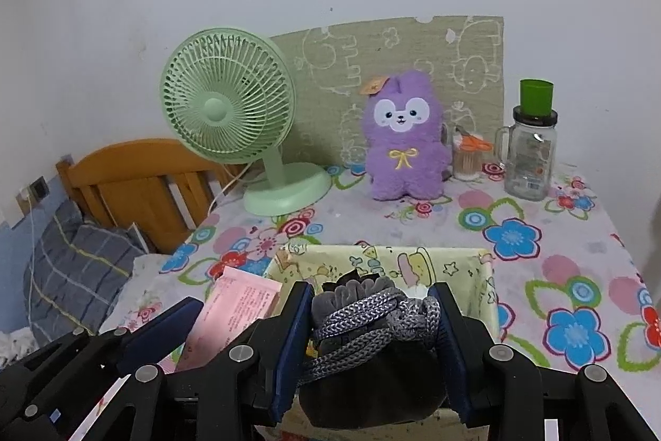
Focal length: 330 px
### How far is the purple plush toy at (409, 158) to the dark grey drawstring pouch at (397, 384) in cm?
43.4 centimetres.

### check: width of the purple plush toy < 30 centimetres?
Yes.

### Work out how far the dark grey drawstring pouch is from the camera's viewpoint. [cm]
8.7 centimetres.

